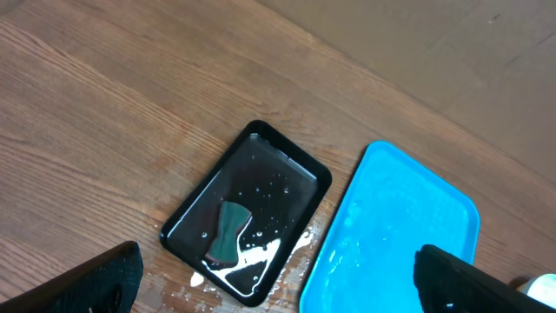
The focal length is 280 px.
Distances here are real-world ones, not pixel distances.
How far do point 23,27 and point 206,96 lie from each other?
331mm

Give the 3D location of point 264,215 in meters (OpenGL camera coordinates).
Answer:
(-0.026, -0.101, -0.498)

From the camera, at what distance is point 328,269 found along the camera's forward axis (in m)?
0.499

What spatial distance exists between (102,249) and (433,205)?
0.630 meters

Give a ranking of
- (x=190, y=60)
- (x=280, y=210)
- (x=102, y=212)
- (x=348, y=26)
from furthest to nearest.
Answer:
1. (x=348, y=26)
2. (x=190, y=60)
3. (x=280, y=210)
4. (x=102, y=212)

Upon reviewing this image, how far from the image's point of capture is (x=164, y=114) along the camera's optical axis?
511 mm

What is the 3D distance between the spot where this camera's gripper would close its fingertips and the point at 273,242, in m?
0.407

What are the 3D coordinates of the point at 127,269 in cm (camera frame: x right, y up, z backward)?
(-4.7, -3.5, -8.7)

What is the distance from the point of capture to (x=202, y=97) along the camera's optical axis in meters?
0.546

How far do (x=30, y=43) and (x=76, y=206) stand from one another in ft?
1.006

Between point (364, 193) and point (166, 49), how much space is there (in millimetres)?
492

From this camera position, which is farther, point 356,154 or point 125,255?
point 356,154

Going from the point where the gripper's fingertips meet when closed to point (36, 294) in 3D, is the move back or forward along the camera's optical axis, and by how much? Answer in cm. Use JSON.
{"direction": "back", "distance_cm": 3.5}

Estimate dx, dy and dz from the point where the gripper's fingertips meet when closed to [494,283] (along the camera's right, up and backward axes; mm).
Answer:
(52, 4, 29)

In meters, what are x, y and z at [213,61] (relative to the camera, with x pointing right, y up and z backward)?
(-0.136, 0.199, -0.583)

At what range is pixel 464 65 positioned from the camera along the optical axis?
61.0 centimetres

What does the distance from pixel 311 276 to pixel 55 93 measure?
1.744 feet

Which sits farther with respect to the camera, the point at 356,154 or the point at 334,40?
the point at 334,40

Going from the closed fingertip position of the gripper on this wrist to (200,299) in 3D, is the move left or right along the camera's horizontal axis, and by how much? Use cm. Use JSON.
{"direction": "left", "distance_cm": 11.8}

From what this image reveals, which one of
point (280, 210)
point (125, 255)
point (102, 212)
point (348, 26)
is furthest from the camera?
point (348, 26)

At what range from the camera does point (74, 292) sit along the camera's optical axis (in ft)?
0.217

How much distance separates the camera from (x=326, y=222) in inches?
20.83

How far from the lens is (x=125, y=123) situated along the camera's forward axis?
485 mm

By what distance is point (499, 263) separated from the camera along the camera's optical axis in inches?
24.24

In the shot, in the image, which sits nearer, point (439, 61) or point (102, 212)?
point (102, 212)

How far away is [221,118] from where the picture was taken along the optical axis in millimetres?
541

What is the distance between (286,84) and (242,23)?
0.585ft
